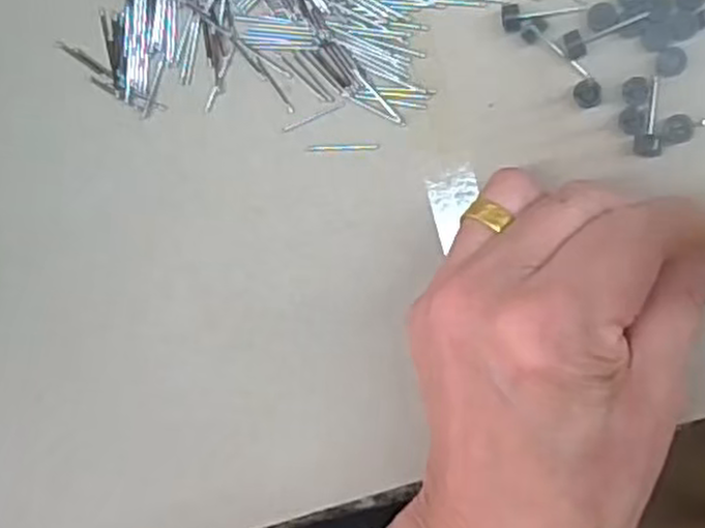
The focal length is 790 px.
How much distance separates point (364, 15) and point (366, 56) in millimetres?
14

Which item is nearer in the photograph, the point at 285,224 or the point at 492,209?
the point at 492,209

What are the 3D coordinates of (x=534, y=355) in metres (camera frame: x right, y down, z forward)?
(0.044, 0.022, 0.191)

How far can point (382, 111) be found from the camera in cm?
26.7

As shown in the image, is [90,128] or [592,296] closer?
[592,296]

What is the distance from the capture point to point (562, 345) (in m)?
0.191

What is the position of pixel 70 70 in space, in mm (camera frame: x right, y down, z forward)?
(-103, -71, 293)

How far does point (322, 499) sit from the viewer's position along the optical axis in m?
0.282

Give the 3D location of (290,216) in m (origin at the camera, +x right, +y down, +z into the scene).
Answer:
(-0.021, -0.017, 0.279)

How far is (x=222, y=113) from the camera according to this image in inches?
11.10

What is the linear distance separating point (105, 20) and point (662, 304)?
215 millimetres

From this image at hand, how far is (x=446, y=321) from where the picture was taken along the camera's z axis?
0.695ft

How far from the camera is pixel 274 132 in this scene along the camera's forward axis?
277 millimetres

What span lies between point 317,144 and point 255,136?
0.074 ft

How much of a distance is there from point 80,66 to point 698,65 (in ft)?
0.709

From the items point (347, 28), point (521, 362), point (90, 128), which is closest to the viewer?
point (521, 362)

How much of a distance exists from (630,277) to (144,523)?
19.3 centimetres

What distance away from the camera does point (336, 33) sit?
268 mm

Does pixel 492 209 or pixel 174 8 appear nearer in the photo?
pixel 492 209

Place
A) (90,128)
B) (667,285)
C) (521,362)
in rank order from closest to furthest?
(521,362) → (667,285) → (90,128)

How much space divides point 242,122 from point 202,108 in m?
0.016

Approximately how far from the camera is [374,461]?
27.7 cm

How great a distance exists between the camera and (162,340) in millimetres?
294
